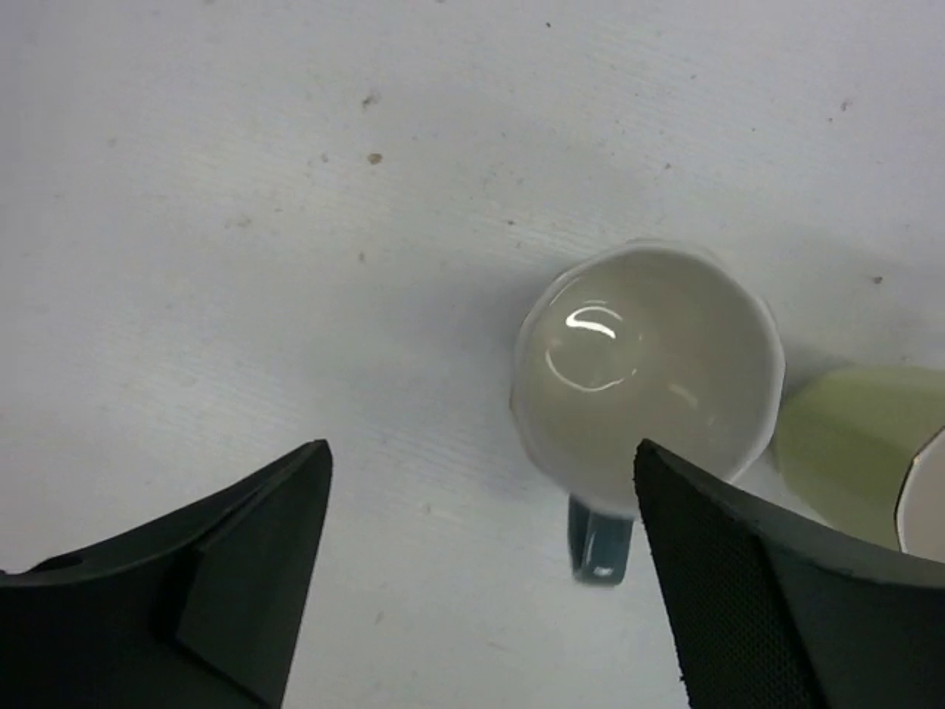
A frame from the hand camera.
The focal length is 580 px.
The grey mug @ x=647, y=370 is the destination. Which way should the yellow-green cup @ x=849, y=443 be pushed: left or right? left
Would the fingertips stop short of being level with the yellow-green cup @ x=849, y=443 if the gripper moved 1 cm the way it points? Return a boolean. True
